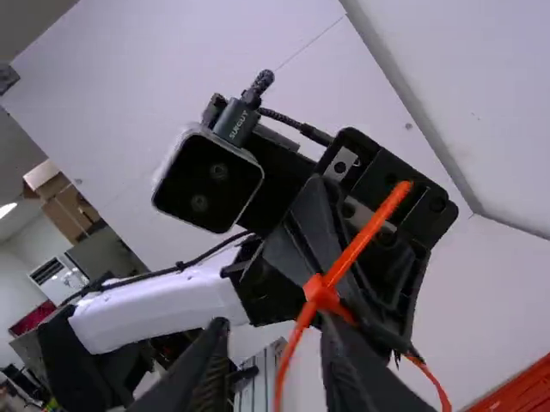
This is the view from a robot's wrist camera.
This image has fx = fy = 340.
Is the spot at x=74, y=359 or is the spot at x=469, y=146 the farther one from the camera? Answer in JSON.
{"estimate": "spot at x=469, y=146"}
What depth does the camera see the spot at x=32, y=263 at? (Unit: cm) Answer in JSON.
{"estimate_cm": 478.8}
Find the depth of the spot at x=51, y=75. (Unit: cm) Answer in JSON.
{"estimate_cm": 77.4}
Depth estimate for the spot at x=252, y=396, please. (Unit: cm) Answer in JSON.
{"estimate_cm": 80.0}
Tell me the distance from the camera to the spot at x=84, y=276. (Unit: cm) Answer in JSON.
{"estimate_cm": 154.1}
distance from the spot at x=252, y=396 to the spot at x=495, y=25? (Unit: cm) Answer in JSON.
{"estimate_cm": 86.9}
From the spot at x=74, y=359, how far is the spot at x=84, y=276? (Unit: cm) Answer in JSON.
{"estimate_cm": 141.2}
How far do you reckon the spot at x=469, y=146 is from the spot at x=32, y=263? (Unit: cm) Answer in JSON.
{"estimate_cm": 571.0}
